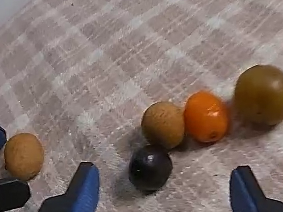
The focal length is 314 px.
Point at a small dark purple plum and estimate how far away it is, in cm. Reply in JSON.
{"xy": [150, 167], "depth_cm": 15.2}
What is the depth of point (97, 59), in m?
0.236
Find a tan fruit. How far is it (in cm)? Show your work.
Location: (163, 125)
Edge pixels: (141, 126), (184, 126)
Apparent size = 184 - 141 = 43 px
True size ≈ 2.4 cm
Distance from the camera = focal length · true size / apparent size = 314 · 2.4 / 43 = 17.5 cm
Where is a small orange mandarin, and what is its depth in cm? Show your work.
Location: (206, 116)
Edge pixels: (204, 90), (209, 144)
Apparent size = √((209 - 204)² + (144 - 90)²) = 54 px
True size ≈ 2.9 cm
Distance from the camera = focal length · true size / apparent size = 314 · 2.9 / 54 = 16.9 cm
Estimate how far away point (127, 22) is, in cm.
25.1
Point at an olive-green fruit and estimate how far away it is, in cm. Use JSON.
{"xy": [263, 94], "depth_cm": 15.2}
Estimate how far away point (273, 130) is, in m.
0.165
